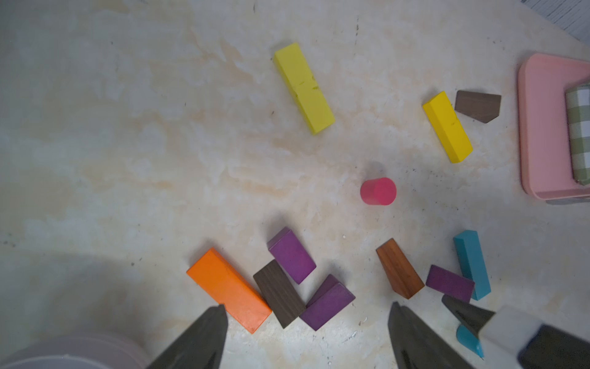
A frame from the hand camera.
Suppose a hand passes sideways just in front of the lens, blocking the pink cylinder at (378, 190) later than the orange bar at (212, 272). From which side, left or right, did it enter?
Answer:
Left
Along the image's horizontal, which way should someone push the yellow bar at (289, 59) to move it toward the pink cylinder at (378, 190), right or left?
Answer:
Right
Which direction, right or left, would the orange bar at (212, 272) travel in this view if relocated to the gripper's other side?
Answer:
Right
